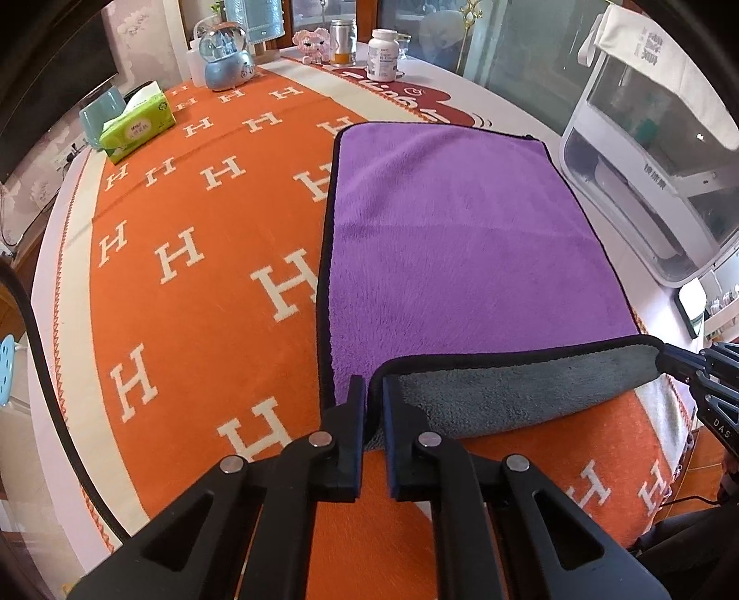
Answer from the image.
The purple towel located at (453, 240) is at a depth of 21.2 centimetres.
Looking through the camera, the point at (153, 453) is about 13.7 centimetres away.
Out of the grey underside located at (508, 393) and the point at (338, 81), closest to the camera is the grey underside located at (508, 393).
